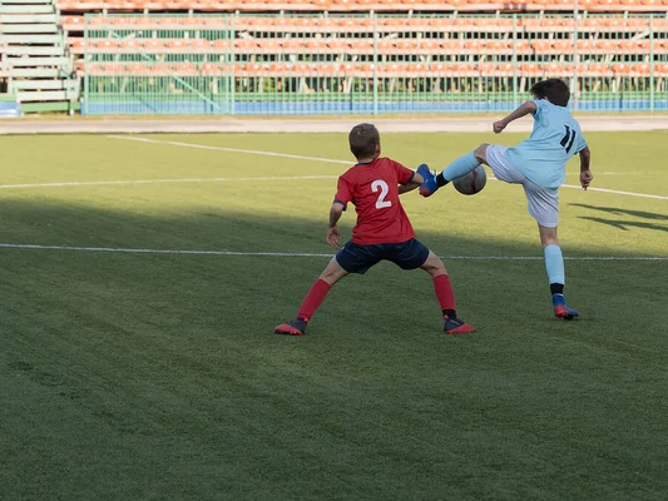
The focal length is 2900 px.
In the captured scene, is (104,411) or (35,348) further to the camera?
(35,348)

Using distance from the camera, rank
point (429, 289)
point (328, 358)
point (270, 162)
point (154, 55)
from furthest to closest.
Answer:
point (154, 55), point (270, 162), point (429, 289), point (328, 358)

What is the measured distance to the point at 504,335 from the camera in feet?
52.0

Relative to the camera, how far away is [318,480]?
1006cm

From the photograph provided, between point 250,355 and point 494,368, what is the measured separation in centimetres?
141

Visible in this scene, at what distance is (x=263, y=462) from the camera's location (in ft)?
34.6

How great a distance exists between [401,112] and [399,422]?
65275mm

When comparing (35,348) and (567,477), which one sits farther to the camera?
(35,348)

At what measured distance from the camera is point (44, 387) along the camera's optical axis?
13.1 metres

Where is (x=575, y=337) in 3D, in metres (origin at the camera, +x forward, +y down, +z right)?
(15.67, 0.47, 1.31)

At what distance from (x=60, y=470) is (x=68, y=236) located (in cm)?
1476

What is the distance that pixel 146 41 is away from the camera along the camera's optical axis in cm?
7423

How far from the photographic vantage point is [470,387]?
43.0 ft

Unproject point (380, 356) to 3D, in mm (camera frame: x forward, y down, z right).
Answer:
(14634, 535, 234)

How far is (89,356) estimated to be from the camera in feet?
47.8

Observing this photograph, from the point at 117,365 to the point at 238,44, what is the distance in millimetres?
63879

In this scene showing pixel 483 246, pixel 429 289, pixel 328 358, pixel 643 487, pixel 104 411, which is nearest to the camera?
pixel 643 487

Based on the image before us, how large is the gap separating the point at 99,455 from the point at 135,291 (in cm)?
820

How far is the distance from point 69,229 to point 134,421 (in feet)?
47.0

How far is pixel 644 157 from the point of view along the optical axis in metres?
47.2

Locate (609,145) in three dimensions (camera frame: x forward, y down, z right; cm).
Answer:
(5393, -195, 513)

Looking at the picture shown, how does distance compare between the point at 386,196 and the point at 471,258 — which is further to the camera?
the point at 471,258

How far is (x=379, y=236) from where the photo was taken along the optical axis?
15.4 m
